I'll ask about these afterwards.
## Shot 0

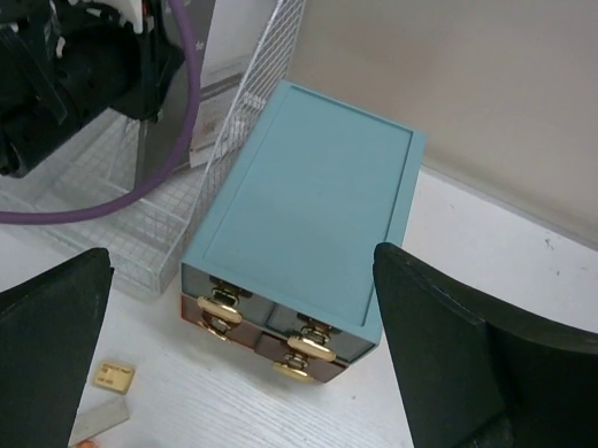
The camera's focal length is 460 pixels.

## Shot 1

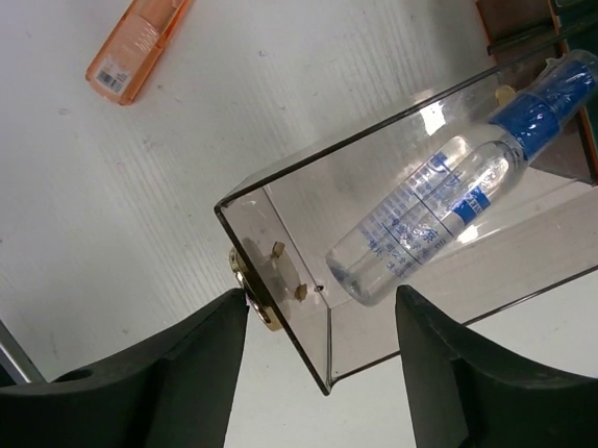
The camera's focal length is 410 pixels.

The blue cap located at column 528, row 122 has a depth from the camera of 0.158 m.
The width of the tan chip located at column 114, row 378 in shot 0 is 0.034 m.
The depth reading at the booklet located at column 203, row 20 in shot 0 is 0.390 m.
